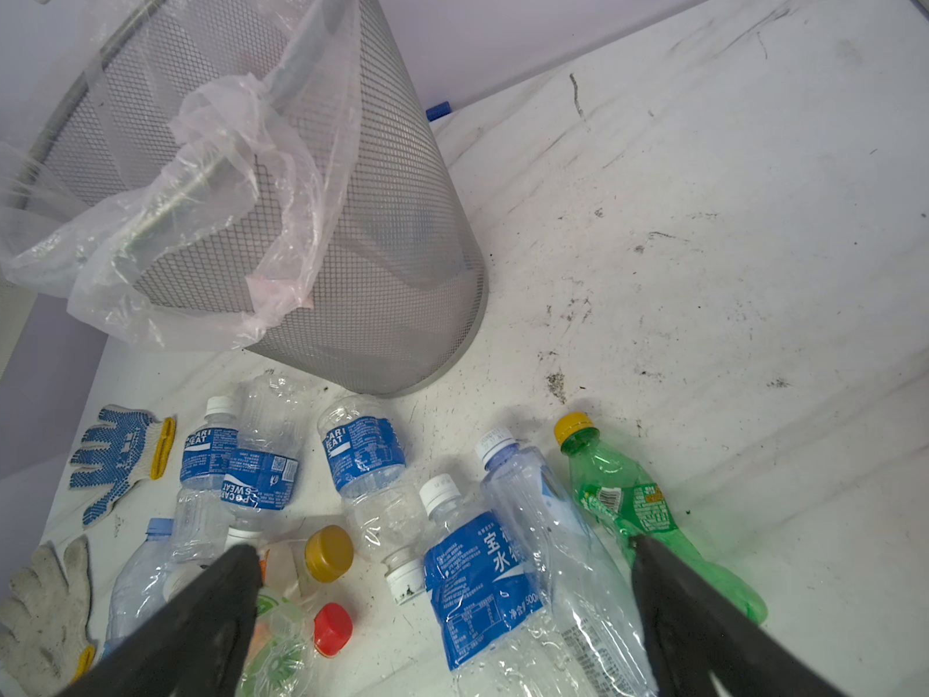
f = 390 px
Q: If the blue-labelled bottle @ (386, 521) and the green bottle @ (618, 492) were packed into a tray keeping their left-to-right order from the photo, which end would the green bottle @ (618, 492) go in, right or left?
A: right
Q: With a horizontal ruler's zero at the left edge of the photo, which has the smaller reading, the blue-labelled bottle @ (386, 521) or the green bottle @ (618, 492)?
A: the blue-labelled bottle
